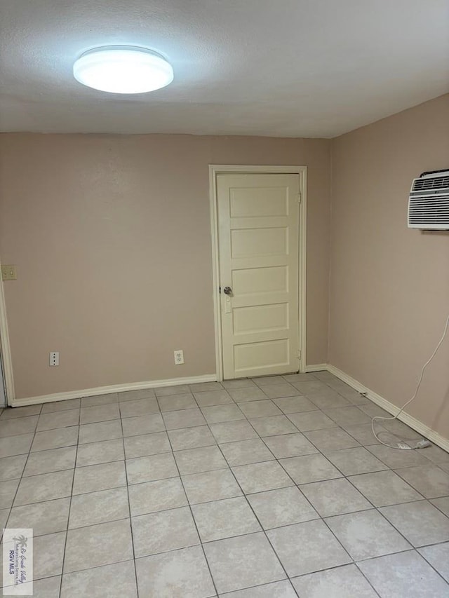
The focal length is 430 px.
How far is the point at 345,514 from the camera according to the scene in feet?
7.38

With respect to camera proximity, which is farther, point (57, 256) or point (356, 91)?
point (57, 256)

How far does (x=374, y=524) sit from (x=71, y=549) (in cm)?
149

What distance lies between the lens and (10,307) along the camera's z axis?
3572 millimetres

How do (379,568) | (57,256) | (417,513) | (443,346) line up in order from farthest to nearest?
(57,256), (443,346), (417,513), (379,568)

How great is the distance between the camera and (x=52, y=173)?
11.5 feet

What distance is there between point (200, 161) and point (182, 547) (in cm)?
295

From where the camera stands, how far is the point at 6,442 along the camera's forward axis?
10.2 feet

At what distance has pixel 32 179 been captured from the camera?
3.47 metres

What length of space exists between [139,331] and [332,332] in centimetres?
189

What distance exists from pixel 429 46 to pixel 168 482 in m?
2.63

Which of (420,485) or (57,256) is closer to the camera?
(420,485)

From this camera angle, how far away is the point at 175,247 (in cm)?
385

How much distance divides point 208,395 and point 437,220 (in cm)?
230

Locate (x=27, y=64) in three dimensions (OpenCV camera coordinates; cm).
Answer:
(-92, -109, 201)

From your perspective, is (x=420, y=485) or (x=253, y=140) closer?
(x=420, y=485)

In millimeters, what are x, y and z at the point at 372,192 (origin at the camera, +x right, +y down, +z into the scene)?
(1188, -854, 3451)

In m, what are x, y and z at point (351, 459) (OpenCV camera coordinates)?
(0.81, 1.02, 2.75)

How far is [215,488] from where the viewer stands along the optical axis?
8.20 feet

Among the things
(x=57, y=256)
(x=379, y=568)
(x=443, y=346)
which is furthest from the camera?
(x=57, y=256)

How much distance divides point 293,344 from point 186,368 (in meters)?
1.09

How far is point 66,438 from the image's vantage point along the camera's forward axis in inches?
124

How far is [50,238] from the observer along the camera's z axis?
358 centimetres
